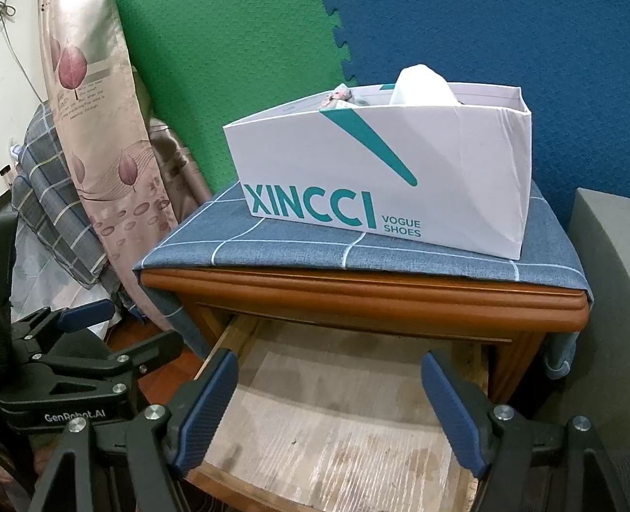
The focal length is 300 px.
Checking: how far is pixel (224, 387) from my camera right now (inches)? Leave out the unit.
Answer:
3.9
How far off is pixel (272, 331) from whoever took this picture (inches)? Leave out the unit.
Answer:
19.5
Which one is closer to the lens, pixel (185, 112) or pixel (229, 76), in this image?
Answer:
pixel (229, 76)
